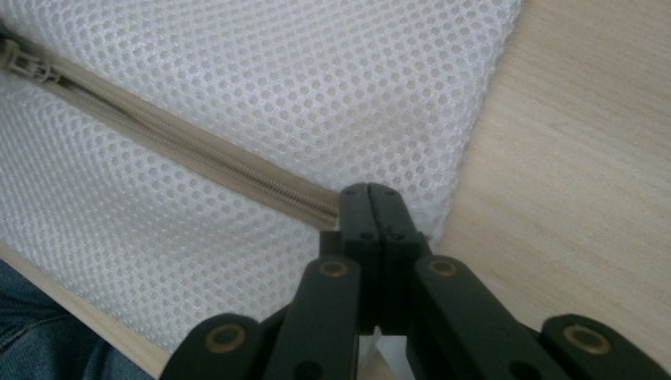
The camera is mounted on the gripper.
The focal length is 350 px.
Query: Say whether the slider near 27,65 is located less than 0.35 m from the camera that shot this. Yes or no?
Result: Yes.
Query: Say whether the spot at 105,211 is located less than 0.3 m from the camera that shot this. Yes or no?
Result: Yes.
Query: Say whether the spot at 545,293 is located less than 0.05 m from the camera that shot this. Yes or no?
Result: No.
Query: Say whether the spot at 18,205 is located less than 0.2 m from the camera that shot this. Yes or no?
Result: Yes.
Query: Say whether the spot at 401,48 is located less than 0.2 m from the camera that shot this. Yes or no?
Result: Yes.
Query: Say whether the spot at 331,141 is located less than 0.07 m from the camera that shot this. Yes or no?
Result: No.
